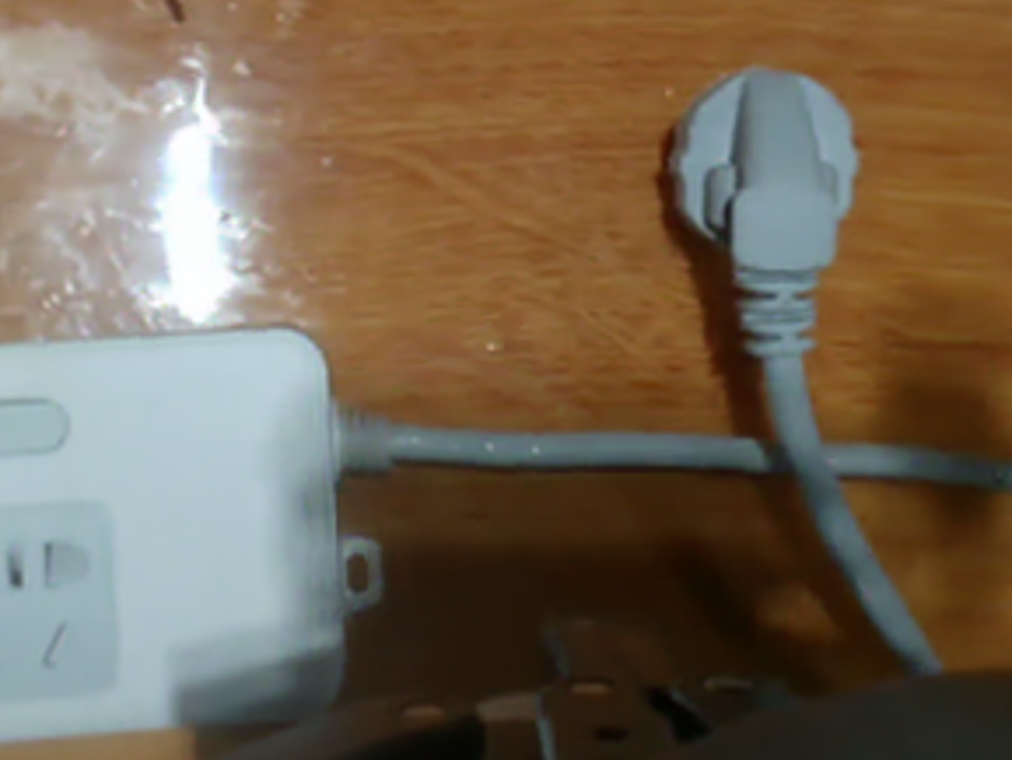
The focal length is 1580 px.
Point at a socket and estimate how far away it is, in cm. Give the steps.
Position in the image: (15, 562)
Endpoints: (11, 511), (21, 699)
Size in the image = sqrt((21 - 11)^2 + (699 - 511)^2) = 188 px
Real size ≈ 3.3 cm
Distance = focal length * real size / size in the image = 1580 * 3.3 / 188 = 27.7 cm
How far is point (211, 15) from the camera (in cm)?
31.5
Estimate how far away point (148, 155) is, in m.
0.313
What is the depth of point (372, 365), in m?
0.314
